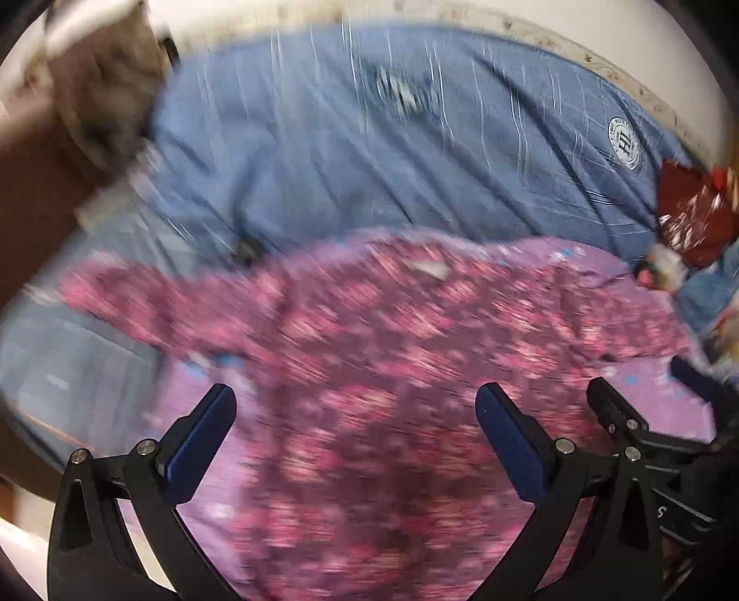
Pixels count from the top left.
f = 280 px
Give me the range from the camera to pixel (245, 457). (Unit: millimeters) roughly 232mm
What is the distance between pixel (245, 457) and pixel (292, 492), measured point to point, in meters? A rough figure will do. roughly 0.06m
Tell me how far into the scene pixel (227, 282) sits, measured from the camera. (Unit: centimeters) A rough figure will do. roughly 43cm
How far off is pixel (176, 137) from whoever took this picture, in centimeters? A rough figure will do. roughly 39cm
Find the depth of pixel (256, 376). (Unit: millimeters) roughly 301mm
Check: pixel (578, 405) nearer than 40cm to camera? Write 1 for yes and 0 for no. 1
